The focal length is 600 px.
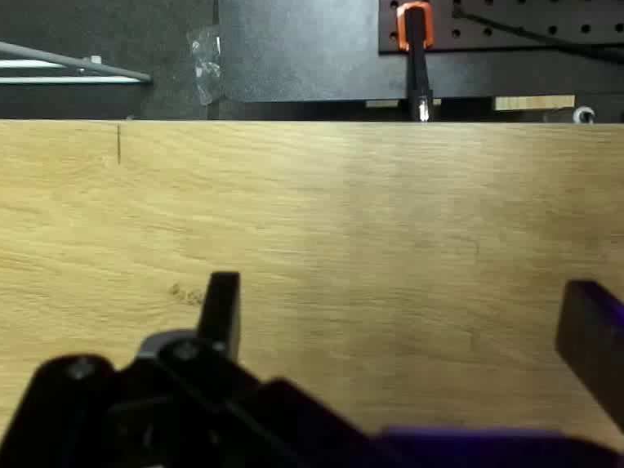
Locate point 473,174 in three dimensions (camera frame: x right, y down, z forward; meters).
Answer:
(0.099, -0.037, 0.379)

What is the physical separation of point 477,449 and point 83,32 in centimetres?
143.4

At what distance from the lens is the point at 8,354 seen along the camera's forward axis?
43.2 cm

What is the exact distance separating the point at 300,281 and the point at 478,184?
0.422 feet

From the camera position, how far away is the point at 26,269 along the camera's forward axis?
1.373 ft

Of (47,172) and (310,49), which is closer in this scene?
(47,172)

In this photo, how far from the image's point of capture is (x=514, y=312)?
0.391 m

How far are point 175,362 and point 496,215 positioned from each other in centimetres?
30.8

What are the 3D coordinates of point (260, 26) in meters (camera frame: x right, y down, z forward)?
(-0.042, -0.168, 0.486)

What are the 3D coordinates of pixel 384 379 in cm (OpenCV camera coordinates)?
(4.8, 9.8, 40.7)

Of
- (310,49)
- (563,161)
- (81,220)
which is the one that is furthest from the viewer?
(310,49)

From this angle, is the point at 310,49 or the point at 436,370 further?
the point at 310,49

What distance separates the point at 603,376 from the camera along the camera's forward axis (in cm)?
14.2

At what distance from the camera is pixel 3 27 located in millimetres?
1343

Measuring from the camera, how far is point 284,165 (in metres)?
0.389

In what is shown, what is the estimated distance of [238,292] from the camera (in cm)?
14.6

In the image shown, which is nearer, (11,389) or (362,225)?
(362,225)

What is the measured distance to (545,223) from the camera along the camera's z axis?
38.0 centimetres

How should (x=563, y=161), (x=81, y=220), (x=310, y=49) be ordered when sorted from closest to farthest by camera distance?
(x=563, y=161), (x=81, y=220), (x=310, y=49)

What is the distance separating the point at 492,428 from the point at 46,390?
0.361 metres

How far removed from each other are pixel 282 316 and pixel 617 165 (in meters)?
0.227

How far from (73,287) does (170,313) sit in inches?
2.89

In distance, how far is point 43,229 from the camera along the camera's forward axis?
16.21 inches
